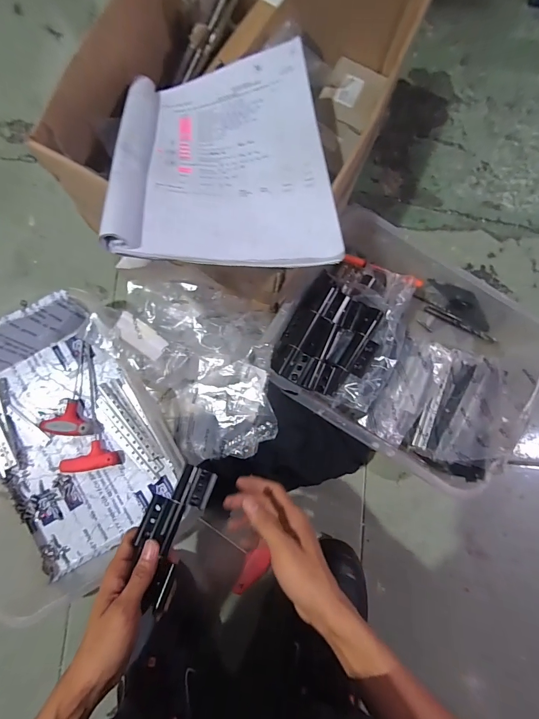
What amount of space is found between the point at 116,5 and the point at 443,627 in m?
0.850

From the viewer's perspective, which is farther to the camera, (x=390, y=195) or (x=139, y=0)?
(x=390, y=195)

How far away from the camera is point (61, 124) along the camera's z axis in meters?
0.359

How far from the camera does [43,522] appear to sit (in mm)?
486

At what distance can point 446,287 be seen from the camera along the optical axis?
0.506 meters

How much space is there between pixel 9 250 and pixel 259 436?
0.464m

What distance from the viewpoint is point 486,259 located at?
550 mm

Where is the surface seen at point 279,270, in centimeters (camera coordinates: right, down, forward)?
(1.0, -8.9, 35.0)

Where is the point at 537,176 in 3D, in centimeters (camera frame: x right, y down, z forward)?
(43.1, -29.5, 56.4)

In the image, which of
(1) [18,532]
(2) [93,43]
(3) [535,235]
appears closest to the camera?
(2) [93,43]

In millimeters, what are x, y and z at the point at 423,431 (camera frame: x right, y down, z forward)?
(218, 102, 498)

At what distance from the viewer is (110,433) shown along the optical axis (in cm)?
50.2

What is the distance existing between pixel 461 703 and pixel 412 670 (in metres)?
0.073

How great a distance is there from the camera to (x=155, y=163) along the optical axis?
0.365m

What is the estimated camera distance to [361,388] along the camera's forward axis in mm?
476

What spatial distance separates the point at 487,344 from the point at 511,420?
0.457 feet

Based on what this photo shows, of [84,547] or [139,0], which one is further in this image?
[84,547]

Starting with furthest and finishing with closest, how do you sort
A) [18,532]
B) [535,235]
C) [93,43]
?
[535,235] > [18,532] > [93,43]

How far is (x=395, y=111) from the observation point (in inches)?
22.23

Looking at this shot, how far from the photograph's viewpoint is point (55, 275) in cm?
52.8

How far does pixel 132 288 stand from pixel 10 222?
0.212 metres

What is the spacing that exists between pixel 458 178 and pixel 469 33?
0.808 ft

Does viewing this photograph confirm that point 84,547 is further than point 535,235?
No
